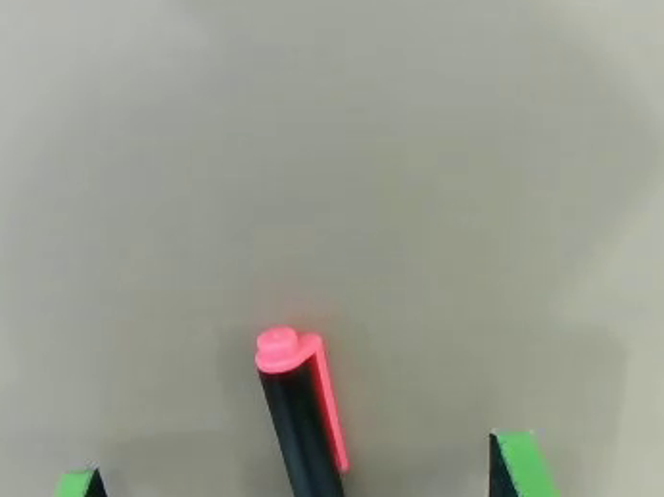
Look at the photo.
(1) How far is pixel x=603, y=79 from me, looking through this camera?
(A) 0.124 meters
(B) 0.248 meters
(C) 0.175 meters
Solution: (A) 0.124 meters
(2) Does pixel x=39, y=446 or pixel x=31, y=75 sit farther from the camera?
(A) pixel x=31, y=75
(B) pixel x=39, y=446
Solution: (B) pixel x=39, y=446
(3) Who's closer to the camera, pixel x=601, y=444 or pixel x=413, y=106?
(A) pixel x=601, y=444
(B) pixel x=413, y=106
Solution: (B) pixel x=413, y=106
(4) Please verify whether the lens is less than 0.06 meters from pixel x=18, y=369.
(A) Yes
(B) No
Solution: (B) No
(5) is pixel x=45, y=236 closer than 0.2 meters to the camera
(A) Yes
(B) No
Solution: (A) Yes
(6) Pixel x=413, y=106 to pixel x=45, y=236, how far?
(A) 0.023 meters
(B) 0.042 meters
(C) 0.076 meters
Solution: (C) 0.076 meters
